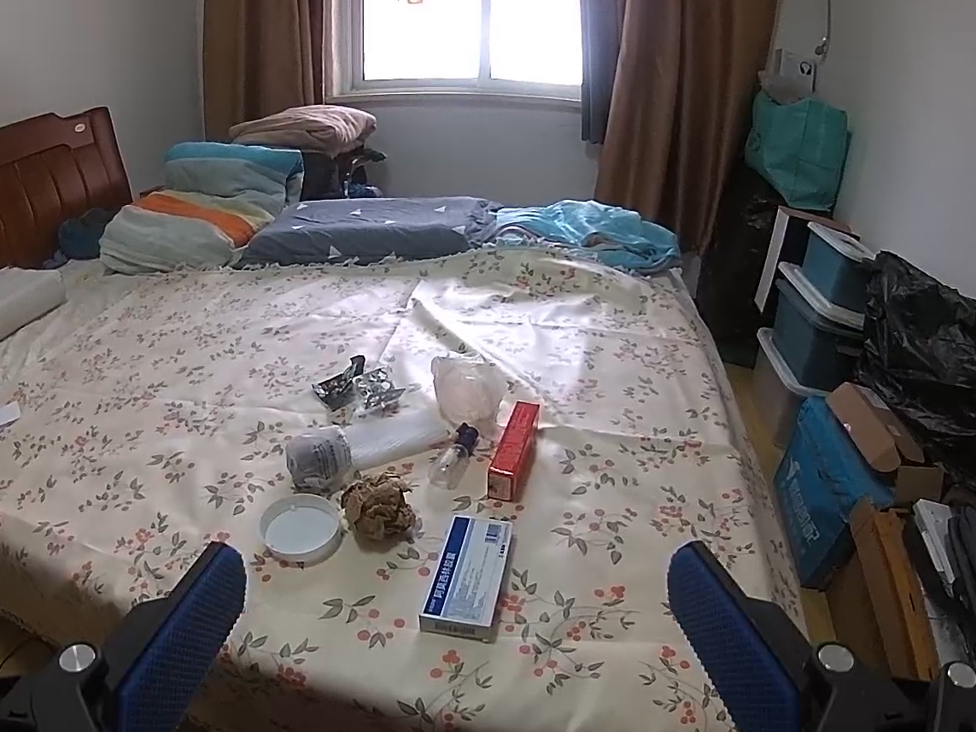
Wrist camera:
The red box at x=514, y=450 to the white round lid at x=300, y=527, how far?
~25.8 centimeters

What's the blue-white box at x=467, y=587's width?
~6.5 centimeters

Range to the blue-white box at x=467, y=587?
~46.7 centimeters

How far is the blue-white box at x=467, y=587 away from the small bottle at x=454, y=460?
~20.3 centimeters

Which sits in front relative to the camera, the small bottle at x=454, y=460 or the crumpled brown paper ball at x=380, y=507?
The crumpled brown paper ball

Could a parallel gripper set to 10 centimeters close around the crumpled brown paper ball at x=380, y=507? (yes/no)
Yes

